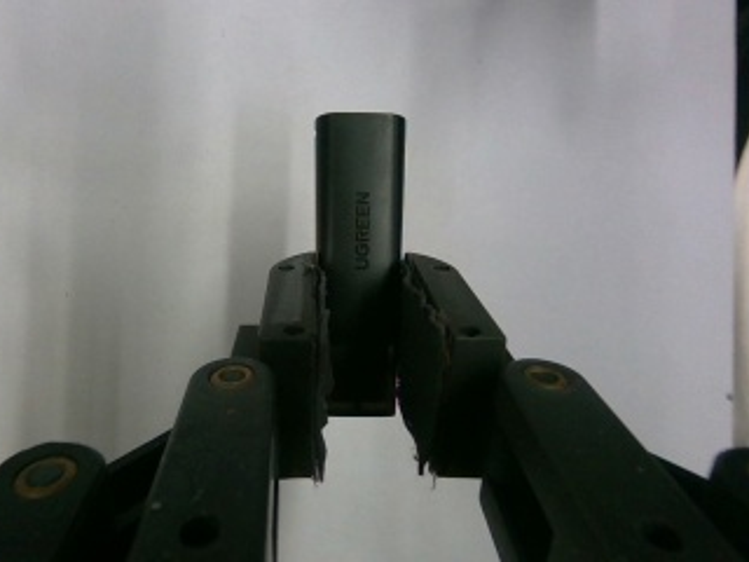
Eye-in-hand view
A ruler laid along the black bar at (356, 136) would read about 5.2 cm.
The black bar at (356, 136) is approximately 1.4 cm in width.
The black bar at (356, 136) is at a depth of 8.6 cm.
